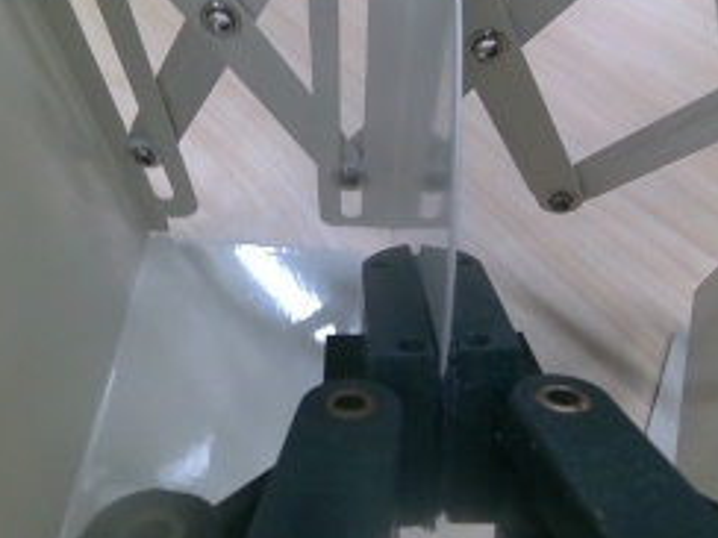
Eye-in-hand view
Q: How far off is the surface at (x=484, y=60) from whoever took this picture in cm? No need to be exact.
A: 15 cm.
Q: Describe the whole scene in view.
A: A dark two-fingered gripper reaches in from the bottom of the view, with a thin, clear upright sheet between its jaws. Behind it are grey crossing bars joined by metal rivets, above a pale wood-grain surface. To the left are a plain greyish wall and a glossy, light surface with bright reflections.
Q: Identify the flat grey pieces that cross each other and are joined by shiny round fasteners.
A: They are the riveted bars of a folding, scissor-style linkage.
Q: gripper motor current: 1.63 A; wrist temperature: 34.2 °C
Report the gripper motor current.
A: 1.63 A
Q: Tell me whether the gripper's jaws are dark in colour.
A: Yes, the gripper's jaws are dark, close to black.
